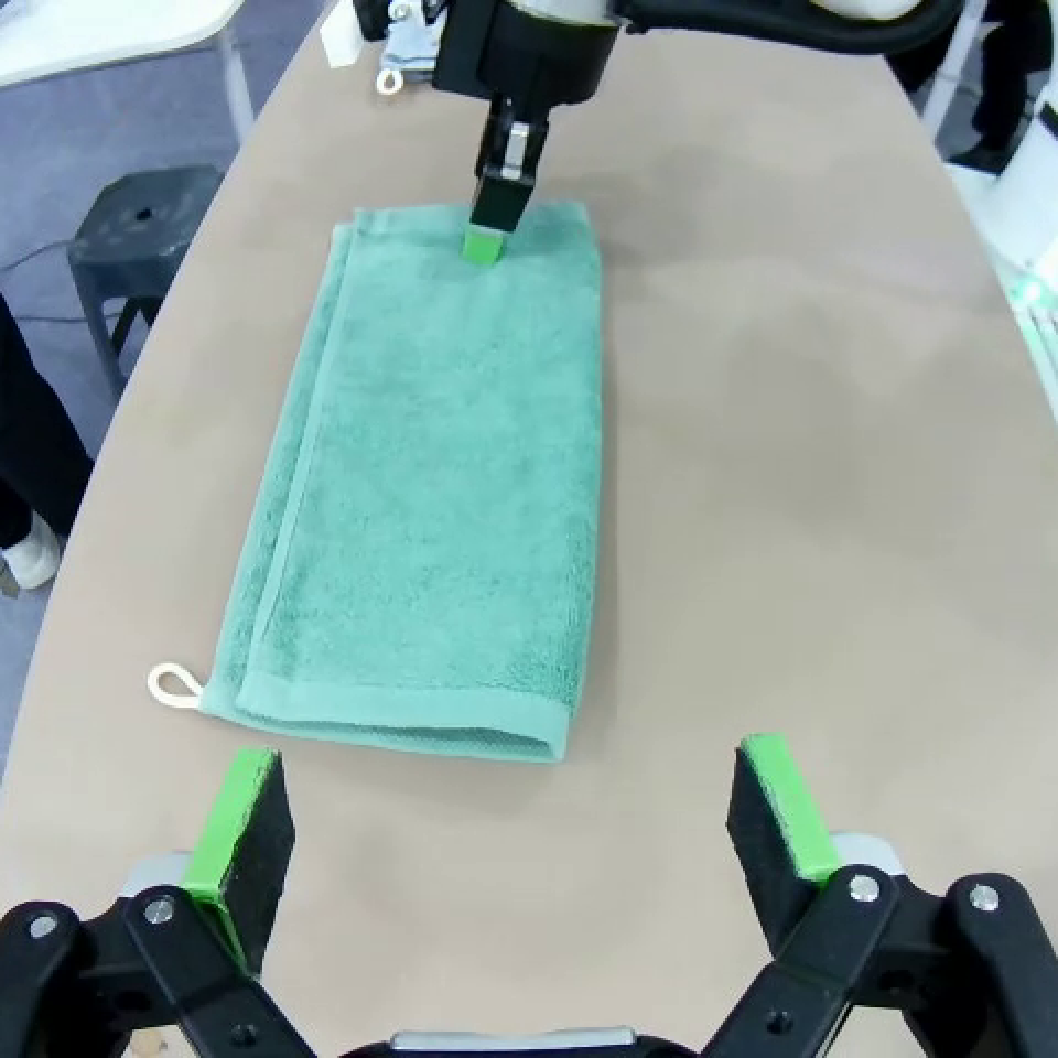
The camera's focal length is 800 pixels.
Not the length, the width: how wide is the towel?
(a) 24 inches
(b) 13 inches
(c) 7 inches
(d) 45 inches
(c) 7 inches
The towel or the stool: which one is nearer the camera?
(a) the towel
(b) the stool
(a) the towel
